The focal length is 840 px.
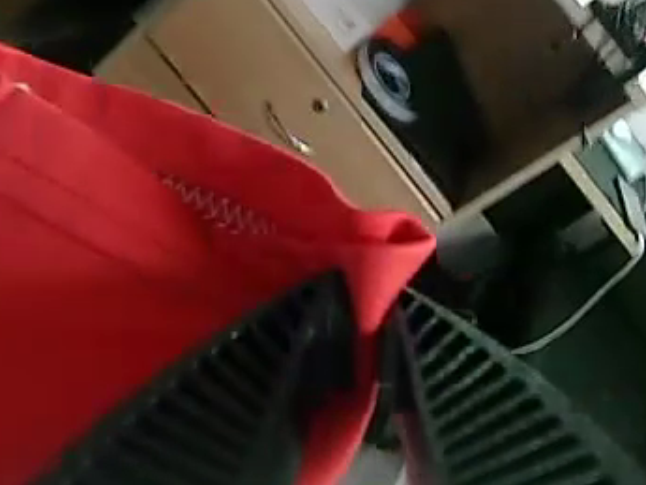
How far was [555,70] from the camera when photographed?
1.245 m

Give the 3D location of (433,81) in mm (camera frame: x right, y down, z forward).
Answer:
(181, -265, 1363)

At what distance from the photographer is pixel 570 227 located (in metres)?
1.858

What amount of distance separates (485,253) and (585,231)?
24.3 cm

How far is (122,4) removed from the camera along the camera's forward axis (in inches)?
81.46

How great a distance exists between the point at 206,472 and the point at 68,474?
0.014 m

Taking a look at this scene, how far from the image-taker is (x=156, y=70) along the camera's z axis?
130.5cm

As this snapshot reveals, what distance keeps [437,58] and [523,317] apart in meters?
0.643

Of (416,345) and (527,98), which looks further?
(527,98)

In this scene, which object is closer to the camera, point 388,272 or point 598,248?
point 388,272

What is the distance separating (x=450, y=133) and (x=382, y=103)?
0.161 metres

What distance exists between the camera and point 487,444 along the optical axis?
0.095m

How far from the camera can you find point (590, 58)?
1.205 metres

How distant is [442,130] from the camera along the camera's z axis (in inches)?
52.28

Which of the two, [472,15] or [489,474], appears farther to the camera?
[472,15]

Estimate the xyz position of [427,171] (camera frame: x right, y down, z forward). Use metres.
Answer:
(0.153, -0.104, 1.227)

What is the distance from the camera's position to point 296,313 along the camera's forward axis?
125mm
